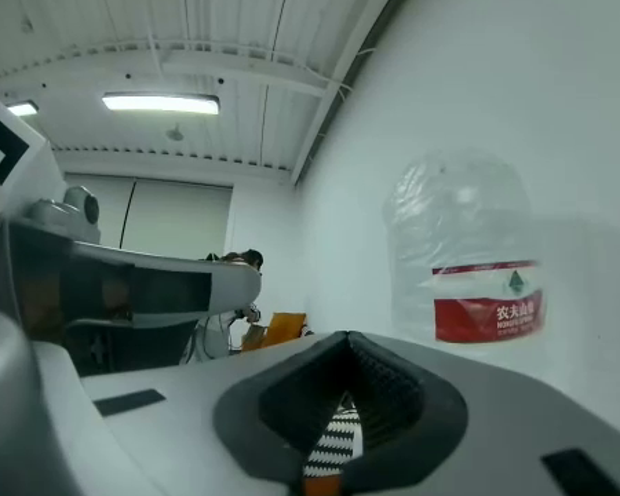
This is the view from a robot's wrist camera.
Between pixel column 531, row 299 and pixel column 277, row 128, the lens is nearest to pixel column 531, row 299.
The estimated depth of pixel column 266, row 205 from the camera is 3.1m.
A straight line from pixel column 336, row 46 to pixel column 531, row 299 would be 1.9m long.
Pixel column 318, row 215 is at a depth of 2.0m.
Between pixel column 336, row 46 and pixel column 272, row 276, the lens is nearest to pixel column 336, row 46.
